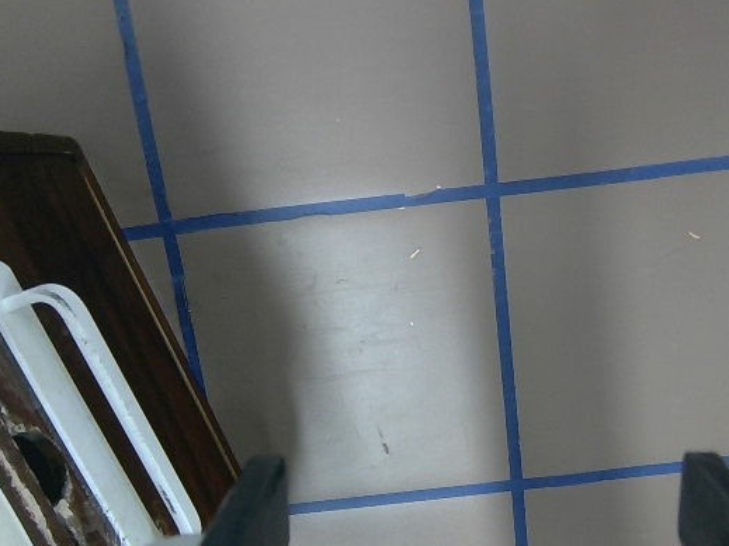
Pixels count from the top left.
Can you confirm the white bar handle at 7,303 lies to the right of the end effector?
Nope
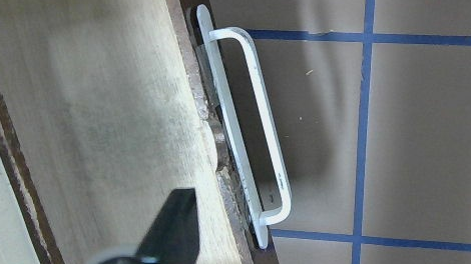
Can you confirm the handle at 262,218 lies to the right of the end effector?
Nope
